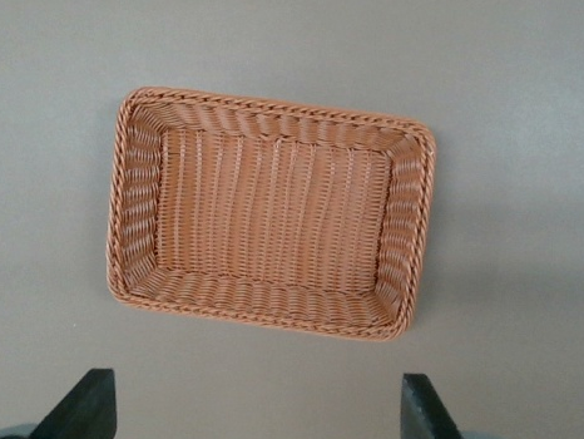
How far away does pixel <275, 211> sit from the point where this was shot in centimetres?
58.3

How far away does pixel <117, 207> sit from the point where this was shot in centimetres?
53.2

How far away does pixel <123, 134> sit from the point where this was shot in centimetres?
52.2

How far away does pixel <168, 118> sit from the point where this was shot in centimetres?
55.6

How far away does pixel <5, 137> sit from the point where this was shot in centimetres?
58.5

How far away does pixel <430, 187> sit from the point where this was shot in centimetres?
51.5

How far back from the lens is pixel <404, 198> in centimetres?
54.5

If you stretched a string from pixel <5, 137> straight to pixel <430, 187>, how long would it be in centimetres?
50.5

